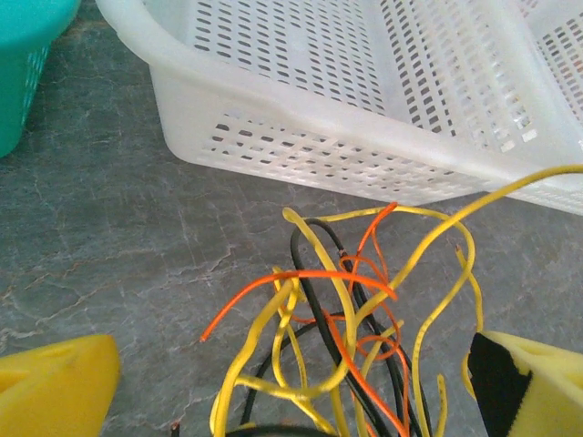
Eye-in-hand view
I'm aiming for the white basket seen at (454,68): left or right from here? Going by the photo, right.
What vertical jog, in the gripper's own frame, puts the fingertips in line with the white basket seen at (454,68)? It's 5.7cm up.
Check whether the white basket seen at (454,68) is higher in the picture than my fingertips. Yes.
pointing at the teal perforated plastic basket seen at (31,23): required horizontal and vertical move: Move 6.1cm left and 7.7cm up.
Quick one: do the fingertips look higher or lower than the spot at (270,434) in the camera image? In the camera image, the fingertips appear higher than the spot at (270,434).
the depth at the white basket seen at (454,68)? It's roughly 28.8cm from the lens.
